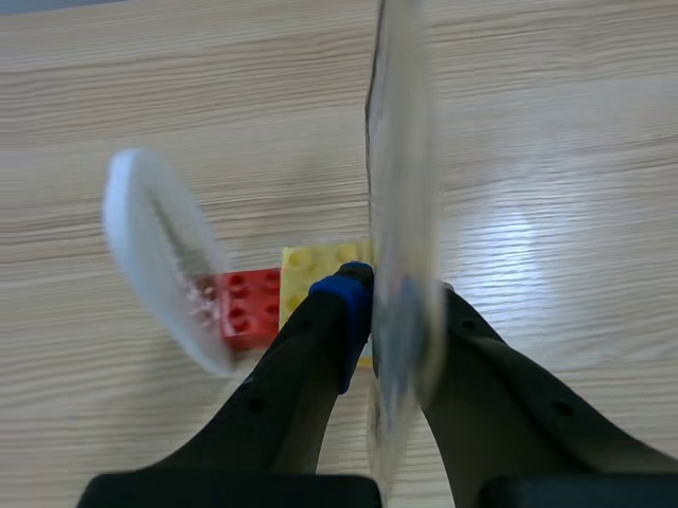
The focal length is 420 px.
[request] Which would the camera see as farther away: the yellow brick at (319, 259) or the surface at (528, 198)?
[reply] The surface at (528, 198) is deeper.
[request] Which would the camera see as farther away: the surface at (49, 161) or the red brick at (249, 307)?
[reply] The surface at (49, 161) is deeper.
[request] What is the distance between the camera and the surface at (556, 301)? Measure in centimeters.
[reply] Approximately 19.6 cm.
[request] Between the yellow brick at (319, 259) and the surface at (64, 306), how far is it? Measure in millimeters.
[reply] Around 150 mm, point to point.
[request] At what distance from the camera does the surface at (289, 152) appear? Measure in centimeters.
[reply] The depth is 24.7 cm.
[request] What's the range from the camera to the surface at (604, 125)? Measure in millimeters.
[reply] Around 234 mm.
